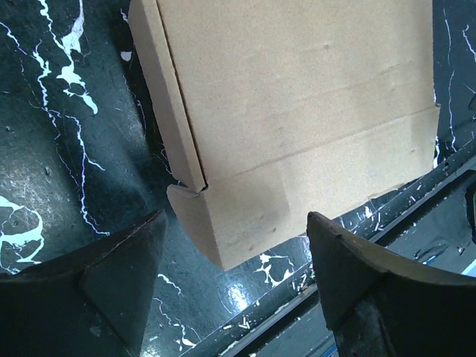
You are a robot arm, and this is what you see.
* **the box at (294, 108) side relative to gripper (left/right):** right
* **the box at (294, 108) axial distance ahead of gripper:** 1.8 in
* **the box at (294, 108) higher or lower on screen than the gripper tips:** higher
